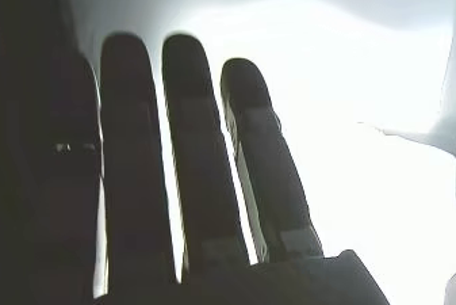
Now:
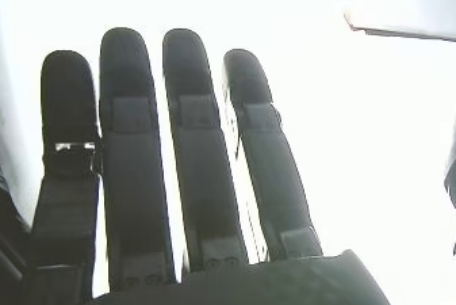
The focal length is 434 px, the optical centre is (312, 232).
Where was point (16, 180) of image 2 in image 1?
hidden
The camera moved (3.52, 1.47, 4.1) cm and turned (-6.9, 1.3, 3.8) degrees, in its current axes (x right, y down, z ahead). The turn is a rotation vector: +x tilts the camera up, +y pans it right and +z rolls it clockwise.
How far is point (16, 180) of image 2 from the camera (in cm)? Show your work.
Match in image 1: hidden, so can't triangulate
Depth ~ 28.3 cm
